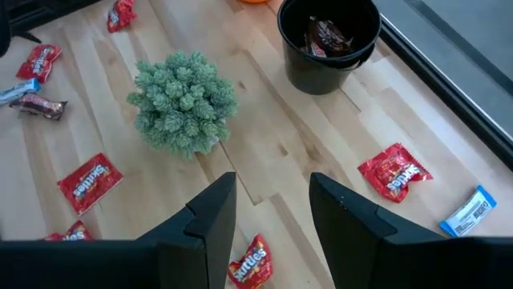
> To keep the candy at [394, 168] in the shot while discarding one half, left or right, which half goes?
Left.
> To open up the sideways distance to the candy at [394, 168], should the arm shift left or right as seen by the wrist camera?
Left.
